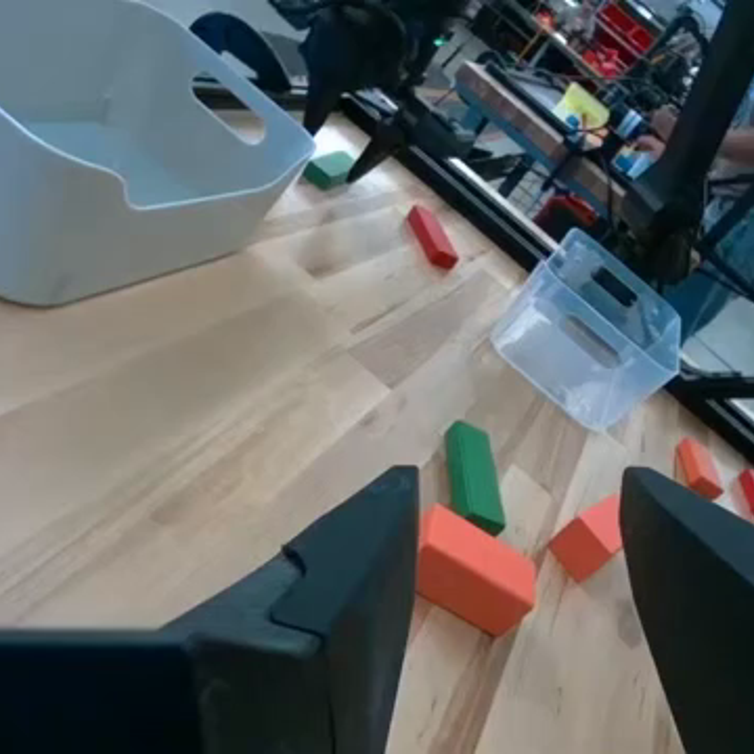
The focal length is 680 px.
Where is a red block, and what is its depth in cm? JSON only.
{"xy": [438, 252], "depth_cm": 60.3}
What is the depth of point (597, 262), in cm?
69.6
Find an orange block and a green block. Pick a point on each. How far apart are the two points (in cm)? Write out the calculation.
Orange block: pixel (476, 577), depth ≈ 30.6 cm
Green block: pixel (476, 495), depth ≈ 37.1 cm
Offset in the image plane ≈ 2.6 cm
Depth offset = 37.1 - 30.6 = 6.5 cm
Straight-line distance = sqrt(offset in the image plane^2 + depth offset^2) = sqrt(2.6^2 + 6.5^2) = 7.0 cm
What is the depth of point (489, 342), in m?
0.556
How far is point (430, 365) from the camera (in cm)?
47.2
